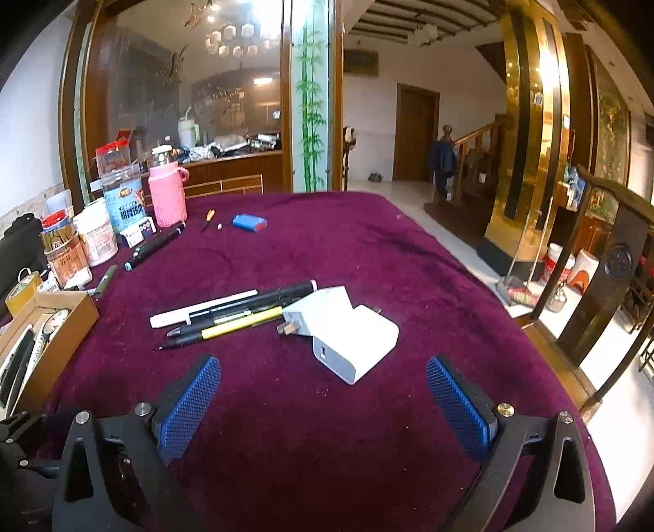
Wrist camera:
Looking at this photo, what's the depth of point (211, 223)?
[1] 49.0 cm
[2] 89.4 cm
1
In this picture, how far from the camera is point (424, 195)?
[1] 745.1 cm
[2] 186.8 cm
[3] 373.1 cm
3
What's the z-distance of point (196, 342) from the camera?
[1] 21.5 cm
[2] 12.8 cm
1
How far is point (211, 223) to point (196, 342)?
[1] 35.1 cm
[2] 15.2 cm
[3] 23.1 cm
1
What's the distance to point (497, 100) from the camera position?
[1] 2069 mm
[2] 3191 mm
2
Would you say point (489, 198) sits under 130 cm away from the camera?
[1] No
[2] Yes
1
